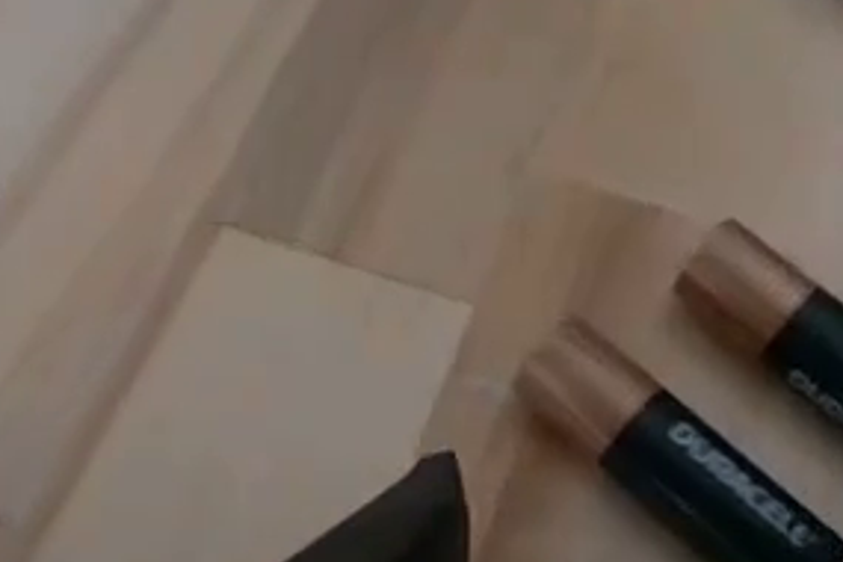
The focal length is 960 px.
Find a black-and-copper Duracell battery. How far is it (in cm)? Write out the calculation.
Position in the image: (598, 400)
Endpoints: (648, 508), (713, 432)
Size in the image = √((713 − 648)² + (508 − 432)²) = 100 px
Real size ≈ 1.3 cm
Distance from the camera = focal length × real size ÷ size in the image = 960 × 1.3 ÷ 100 = 12.5 cm
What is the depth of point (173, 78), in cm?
15.8
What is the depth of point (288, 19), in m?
0.163
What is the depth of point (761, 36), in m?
0.166
